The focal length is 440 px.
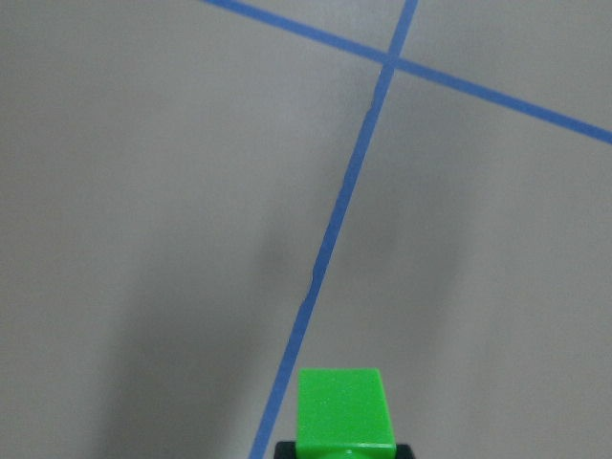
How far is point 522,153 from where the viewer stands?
1.156 feet

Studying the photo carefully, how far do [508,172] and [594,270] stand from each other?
10.0cm

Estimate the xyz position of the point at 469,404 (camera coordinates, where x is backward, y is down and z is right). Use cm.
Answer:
(-32.8, 13.1, 12.0)

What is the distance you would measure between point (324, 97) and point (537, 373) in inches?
10.53

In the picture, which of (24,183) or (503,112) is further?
(503,112)

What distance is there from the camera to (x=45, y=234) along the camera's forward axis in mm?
329

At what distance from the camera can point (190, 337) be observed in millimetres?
325

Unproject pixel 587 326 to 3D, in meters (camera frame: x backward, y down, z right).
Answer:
(-0.338, 0.076, 0.215)

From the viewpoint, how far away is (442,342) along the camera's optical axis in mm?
332

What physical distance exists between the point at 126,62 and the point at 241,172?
0.415 ft

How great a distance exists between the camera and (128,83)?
1.134 feet

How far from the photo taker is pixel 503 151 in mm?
352

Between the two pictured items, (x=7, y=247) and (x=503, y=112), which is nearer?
(x=7, y=247)

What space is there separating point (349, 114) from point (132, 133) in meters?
0.169

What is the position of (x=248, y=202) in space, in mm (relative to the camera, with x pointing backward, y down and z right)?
(-338, -20, -45)

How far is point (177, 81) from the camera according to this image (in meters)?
0.347

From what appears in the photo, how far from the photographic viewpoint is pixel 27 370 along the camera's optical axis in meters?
0.317

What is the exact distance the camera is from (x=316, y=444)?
134 millimetres

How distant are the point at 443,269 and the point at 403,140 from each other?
0.347 feet

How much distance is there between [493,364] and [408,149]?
0.176m
